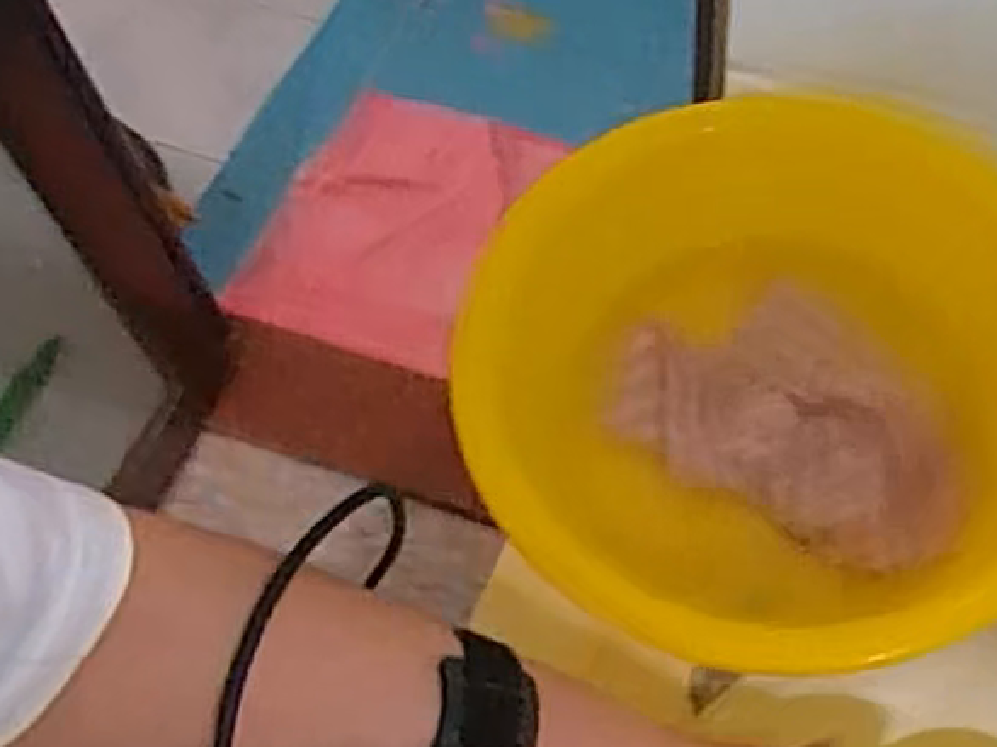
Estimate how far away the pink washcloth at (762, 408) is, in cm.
59.8
